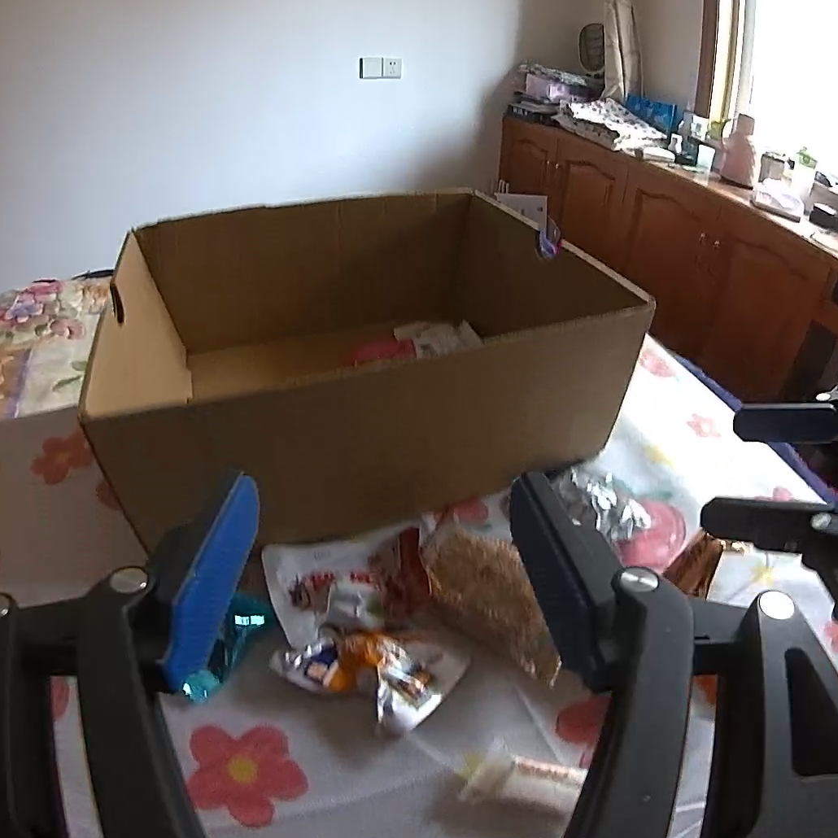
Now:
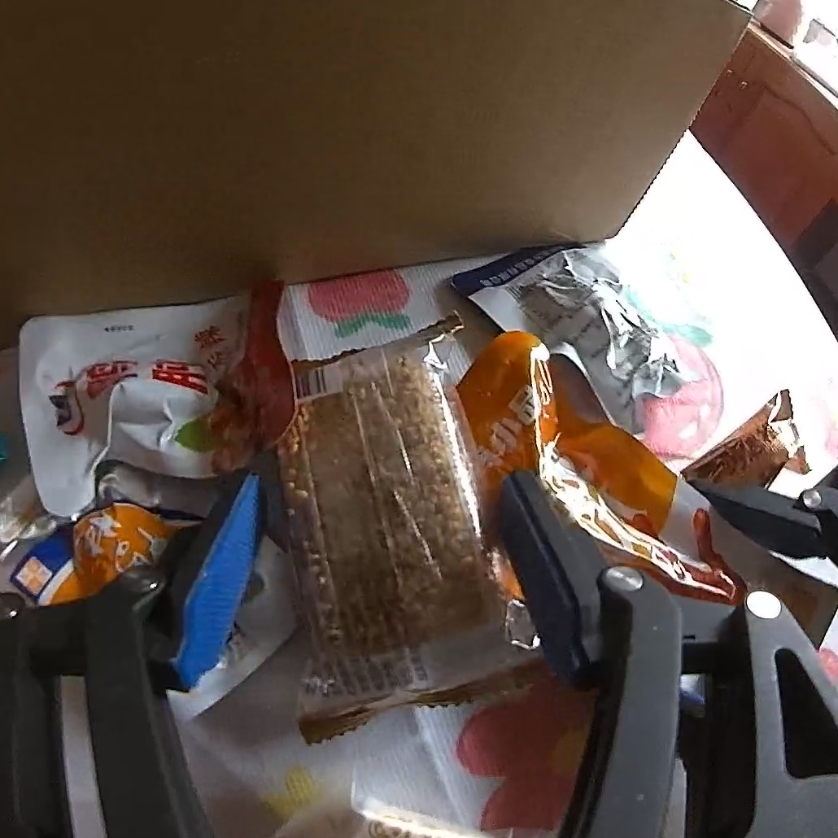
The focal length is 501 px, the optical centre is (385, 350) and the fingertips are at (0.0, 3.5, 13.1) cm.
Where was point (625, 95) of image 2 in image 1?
[589, 387]
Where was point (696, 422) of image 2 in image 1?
[667, 545]
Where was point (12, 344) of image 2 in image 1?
[257, 560]
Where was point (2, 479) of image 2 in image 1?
[272, 631]
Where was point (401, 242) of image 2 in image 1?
[478, 482]
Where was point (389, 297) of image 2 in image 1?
[477, 514]
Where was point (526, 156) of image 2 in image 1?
[541, 429]
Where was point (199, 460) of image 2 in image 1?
[379, 622]
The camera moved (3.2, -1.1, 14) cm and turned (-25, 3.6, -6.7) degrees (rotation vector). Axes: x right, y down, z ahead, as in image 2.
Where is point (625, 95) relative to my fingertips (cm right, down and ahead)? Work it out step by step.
In image 1: (589, 387)
Lens distortion: too large to triangulate
Depth ≈ 12.6 cm
Right of the camera ≈ 7.4 cm
Down from the camera ≈ -7.8 cm
From the fingertips = (right, down, depth) - fingertips = (7.4, -7.8, 12.6) - (0.0, 3.5, 13.1) = (7.4, -11.3, -0.5) cm
Would the fingertips close on that exact spot? no
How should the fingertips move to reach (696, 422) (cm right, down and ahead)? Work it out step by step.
In image 1: (667, 545)
Lens distortion: too large to triangulate
Depth ≈ 16.3 cm
Right of the camera ≈ 11.9 cm
Down from the camera ≈ 2.7 cm
From the fingertips = (right, down, depth) - fingertips = (11.9, 2.7, 16.3) - (0.0, 3.5, 13.1) = (11.9, -0.8, 3.2) cm
Would the fingertips close on that exact spot? no
